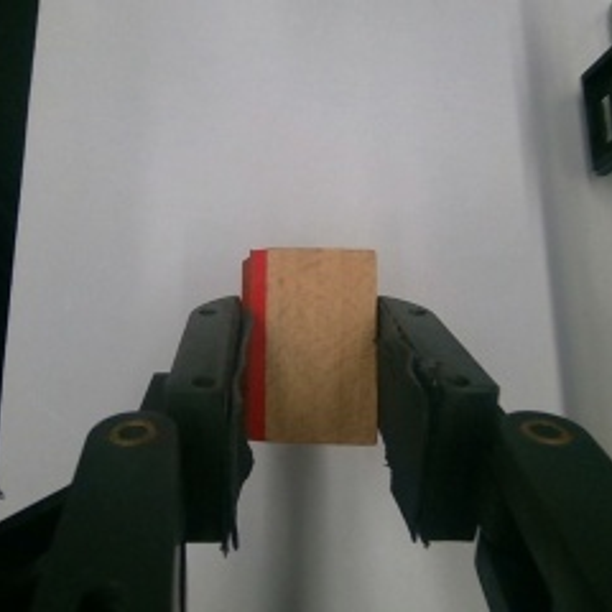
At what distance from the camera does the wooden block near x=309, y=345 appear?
86 mm
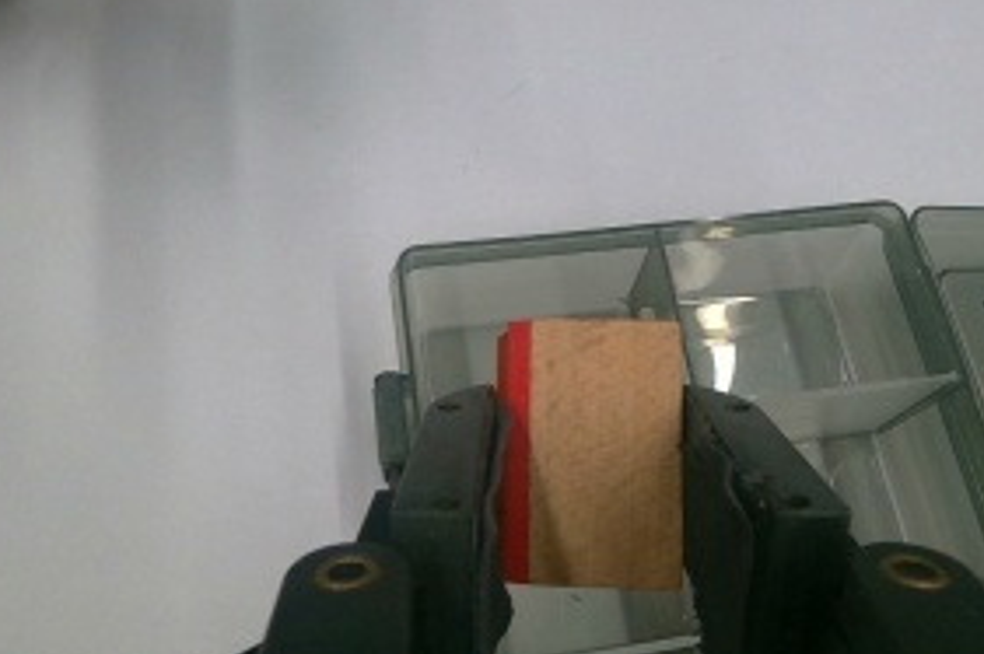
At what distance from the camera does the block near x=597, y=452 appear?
85 mm
